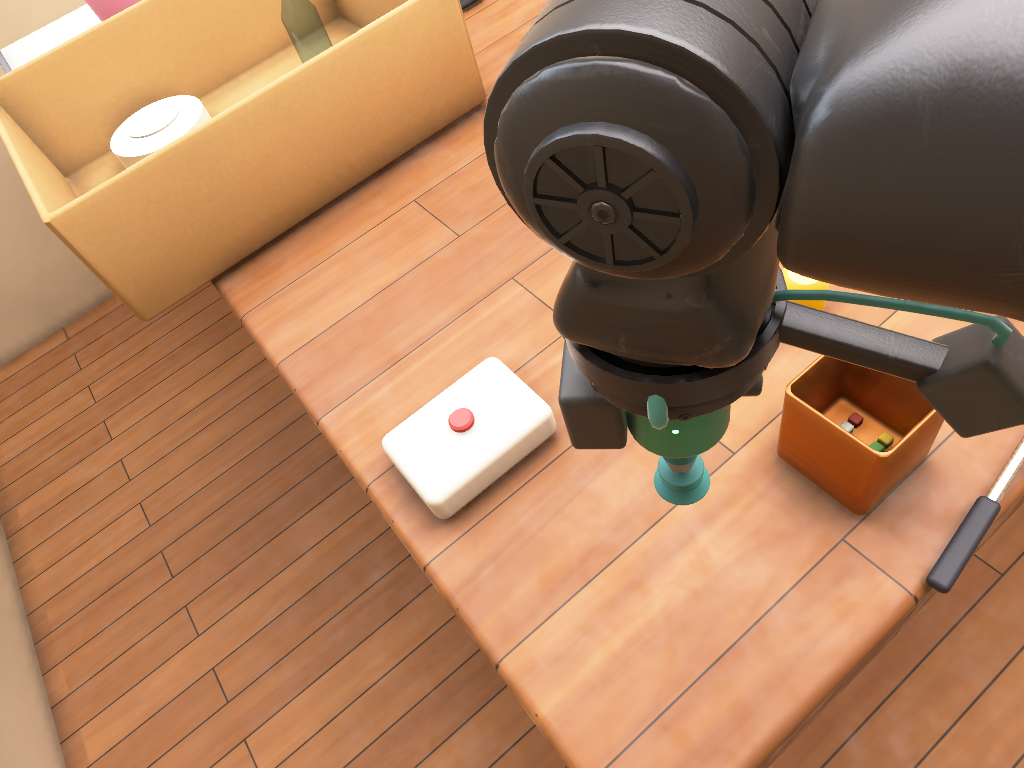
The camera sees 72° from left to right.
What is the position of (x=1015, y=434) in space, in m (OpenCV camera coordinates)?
(0.375, 0.038, 0.522)

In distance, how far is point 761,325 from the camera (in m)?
0.209

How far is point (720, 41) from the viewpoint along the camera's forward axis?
0.128 metres

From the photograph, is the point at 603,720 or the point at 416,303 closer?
the point at 603,720

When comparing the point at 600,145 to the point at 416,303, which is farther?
the point at 416,303

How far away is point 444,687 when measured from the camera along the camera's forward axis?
121.8cm

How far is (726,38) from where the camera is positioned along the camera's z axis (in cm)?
12.9

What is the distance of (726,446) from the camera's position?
0.569m

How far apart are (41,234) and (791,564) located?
6.875 feet

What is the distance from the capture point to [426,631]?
128.3 centimetres

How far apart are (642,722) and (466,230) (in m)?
0.537

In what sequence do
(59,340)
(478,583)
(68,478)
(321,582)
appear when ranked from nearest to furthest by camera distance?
(478,583), (321,582), (68,478), (59,340)

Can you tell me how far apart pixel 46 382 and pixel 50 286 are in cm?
27.7

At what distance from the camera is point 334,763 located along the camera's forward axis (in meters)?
1.186

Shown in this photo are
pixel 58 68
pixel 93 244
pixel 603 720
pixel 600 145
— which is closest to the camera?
pixel 600 145

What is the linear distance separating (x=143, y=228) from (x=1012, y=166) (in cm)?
81.2

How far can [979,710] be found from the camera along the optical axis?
102.6 centimetres

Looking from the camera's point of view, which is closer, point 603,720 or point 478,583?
point 603,720

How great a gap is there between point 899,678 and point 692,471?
3.325ft

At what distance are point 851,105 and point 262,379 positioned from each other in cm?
177.1

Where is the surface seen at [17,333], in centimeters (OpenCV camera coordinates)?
(-141.3, -14.4, 200.1)

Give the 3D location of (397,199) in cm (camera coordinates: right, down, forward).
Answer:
(-14.1, -22.7, 86.0)

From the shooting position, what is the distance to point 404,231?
821 millimetres
